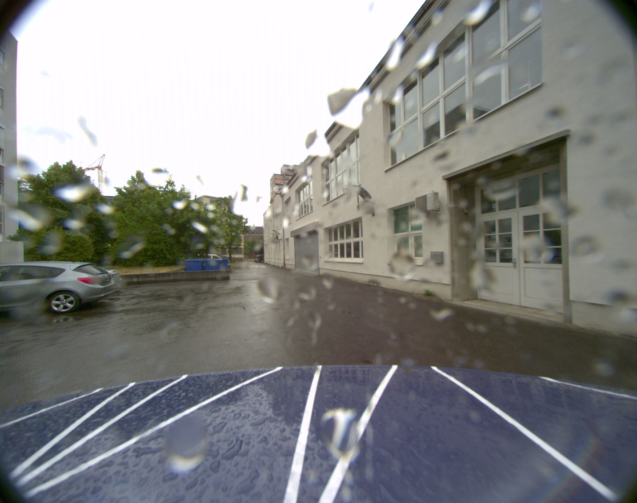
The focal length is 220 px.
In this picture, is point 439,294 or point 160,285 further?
point 160,285

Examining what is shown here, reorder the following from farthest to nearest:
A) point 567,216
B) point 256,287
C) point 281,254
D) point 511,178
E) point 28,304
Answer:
point 281,254 > point 256,287 > point 28,304 > point 511,178 > point 567,216

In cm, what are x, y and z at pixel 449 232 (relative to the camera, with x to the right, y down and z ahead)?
(361, -59, 621)

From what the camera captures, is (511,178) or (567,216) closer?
(567,216)

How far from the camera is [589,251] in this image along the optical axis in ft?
12.4

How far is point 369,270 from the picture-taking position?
393 inches

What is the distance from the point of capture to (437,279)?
6.65m

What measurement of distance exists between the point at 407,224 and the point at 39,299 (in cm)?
1156

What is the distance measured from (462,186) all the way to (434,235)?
1.46 m

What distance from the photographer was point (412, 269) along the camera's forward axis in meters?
7.57

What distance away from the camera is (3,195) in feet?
57.5

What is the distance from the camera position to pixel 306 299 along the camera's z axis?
8.07 m

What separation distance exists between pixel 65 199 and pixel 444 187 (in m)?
39.8

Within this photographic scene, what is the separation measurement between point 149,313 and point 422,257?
9.12 meters

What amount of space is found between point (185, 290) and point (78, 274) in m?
4.30

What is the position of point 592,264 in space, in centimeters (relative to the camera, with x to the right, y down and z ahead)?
(458, 17, 375)

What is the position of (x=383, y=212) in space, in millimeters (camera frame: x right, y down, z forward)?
(2526, -1637, 8924)

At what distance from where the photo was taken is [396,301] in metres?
7.14

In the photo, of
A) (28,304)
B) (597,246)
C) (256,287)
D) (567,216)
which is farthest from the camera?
(256,287)

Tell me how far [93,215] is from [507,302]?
132 feet

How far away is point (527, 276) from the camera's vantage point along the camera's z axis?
5270 millimetres

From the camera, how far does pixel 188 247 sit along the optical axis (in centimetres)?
2106

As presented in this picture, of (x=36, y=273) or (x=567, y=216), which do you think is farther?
(x=36, y=273)
